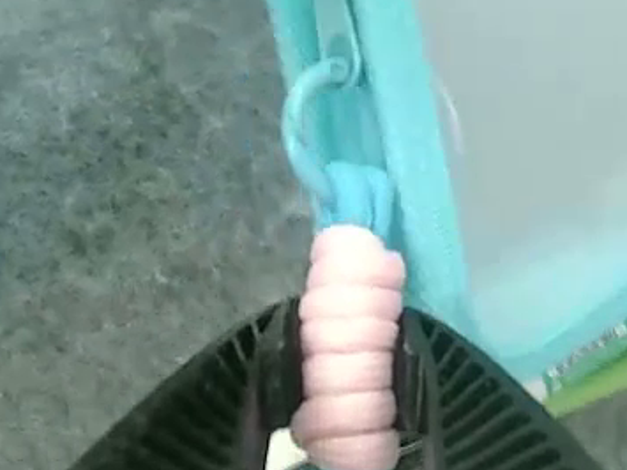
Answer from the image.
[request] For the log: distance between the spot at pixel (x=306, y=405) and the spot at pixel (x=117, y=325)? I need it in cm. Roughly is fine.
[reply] 13 cm
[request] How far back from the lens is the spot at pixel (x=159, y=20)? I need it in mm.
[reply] 237 mm
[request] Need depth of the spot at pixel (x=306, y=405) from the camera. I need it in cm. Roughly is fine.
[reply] 12 cm
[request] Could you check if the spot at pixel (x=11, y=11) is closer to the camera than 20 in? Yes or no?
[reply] yes
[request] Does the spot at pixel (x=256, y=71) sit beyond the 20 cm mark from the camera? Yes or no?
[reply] yes
